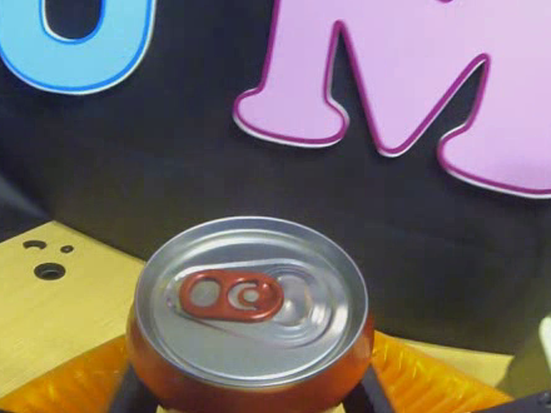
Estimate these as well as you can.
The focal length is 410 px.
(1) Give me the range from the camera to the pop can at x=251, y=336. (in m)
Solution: approx. 0.089 metres
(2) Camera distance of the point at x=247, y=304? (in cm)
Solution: approx. 9.4 centimetres
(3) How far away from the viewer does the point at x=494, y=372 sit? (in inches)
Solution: approx. 20.3 inches
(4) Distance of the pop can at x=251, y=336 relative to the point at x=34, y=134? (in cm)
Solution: approx. 60.3 centimetres
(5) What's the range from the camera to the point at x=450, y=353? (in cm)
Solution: approx. 56.7 centimetres
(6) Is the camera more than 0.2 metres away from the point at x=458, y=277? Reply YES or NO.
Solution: YES
